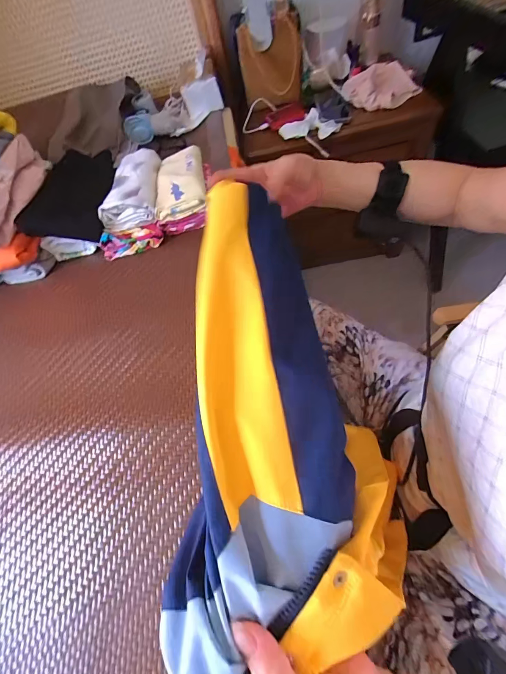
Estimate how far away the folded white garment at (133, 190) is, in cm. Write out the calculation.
Edge pixels: (129, 153), (129, 230)
Actual size: about 15.3 cm
Apparent size = 230 - 153 = 77 px
Focal length: about 300 px
Depth = focal length * actual size / apparent size = 300 * 15.3 / 77 = 59.6 cm
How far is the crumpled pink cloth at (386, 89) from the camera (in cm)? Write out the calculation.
Edge pixels: (352, 105), (410, 71)
Actual size: about 16.9 cm
Apparent size = sqrt((410 - 352)^2 + (105 - 71)^2) = 67 px
Depth = focal length * actual size / apparent size = 300 * 16.9 / 67 = 75.7 cm
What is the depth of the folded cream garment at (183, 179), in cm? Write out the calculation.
Edge pixels: (182, 149), (182, 218)
Actual size: about 13.4 cm
Apparent size = 218 - 149 = 69 px
Depth = focal length * actual size / apparent size = 300 * 13.4 / 69 = 58.3 cm
